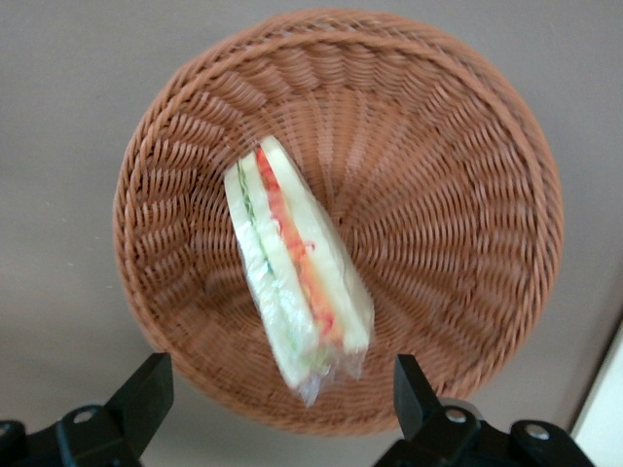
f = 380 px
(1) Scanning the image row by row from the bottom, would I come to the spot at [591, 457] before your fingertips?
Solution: Yes.
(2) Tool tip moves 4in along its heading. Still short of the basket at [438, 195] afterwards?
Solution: yes
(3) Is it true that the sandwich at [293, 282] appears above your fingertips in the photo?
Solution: Yes.
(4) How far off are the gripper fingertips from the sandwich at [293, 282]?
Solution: I'd put it at 5.0cm.
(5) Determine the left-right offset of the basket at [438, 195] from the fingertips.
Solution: Should be 10.3cm right.
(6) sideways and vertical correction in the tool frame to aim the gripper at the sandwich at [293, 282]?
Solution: Move 0.1cm right and 2.1cm up.
